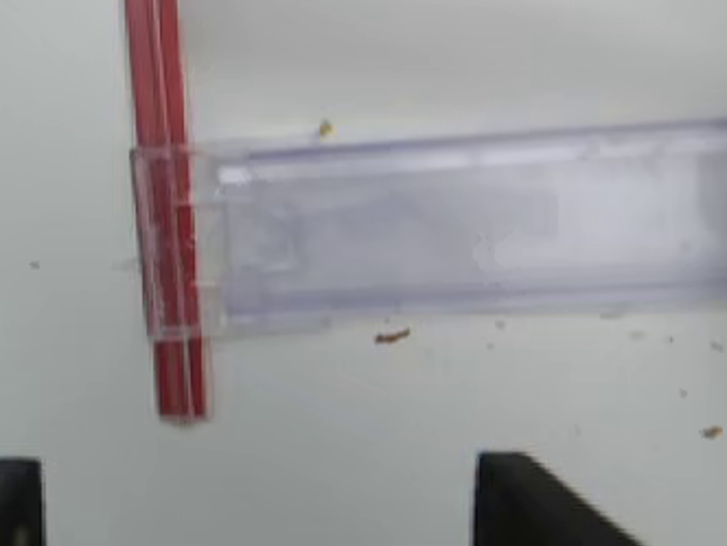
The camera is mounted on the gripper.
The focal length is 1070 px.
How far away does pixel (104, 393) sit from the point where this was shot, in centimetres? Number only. 22.4
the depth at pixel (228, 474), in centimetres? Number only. 22.9
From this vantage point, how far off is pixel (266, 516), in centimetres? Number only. 23.1
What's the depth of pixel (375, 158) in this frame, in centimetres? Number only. 21.4
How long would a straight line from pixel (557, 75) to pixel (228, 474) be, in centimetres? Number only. 10.6
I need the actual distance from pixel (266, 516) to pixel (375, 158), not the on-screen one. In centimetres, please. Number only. 8.1
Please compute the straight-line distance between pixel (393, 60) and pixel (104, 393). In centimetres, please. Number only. 9.1
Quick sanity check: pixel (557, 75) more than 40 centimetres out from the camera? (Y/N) N.
